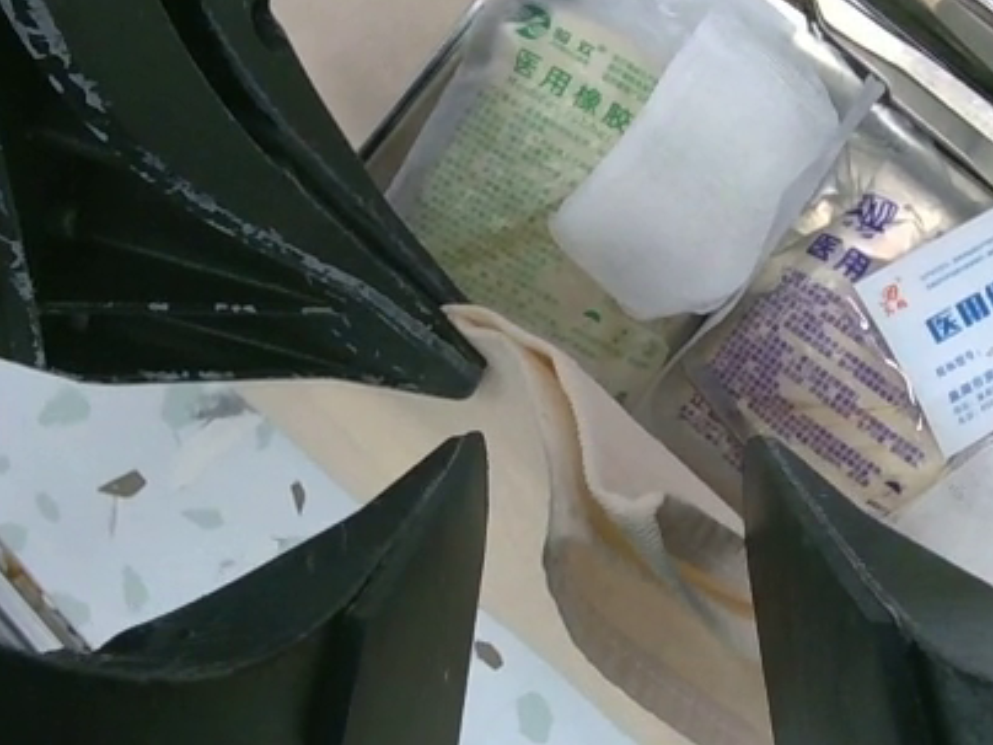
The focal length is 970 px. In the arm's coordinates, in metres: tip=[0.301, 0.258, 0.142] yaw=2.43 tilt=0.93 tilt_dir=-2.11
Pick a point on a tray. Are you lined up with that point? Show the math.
Tray: at (991, 92)
Spot straight below the gripper: (639, 449)
Gap right in the picture ≈ 0.073 m
Gap up in the picture ≈ 0.087 m
Picture right, in the arm's axes = (cos(yaw), sin(yaw)) = (cos(2.43), sin(2.43)) = (-0.757, 0.653)
Picture up, in the arm's axes = (-sin(yaw), cos(yaw)) = (-0.653, -0.757)
Move = gap right × picture right + gap up × picture up = 0.073 × (-0.757, 0.653) + 0.087 × (-0.653, -0.757) = (-0.112, -0.018) m
Target = tip + move = (0.301, 0.258) + (-0.112, -0.018) = (0.189, 0.240) m
Length of the move = √((-0.112)² + (-0.018)²) = 0.113 m
Lined up (within 0.02 m)? 0.113 ≥ 0.02, so no
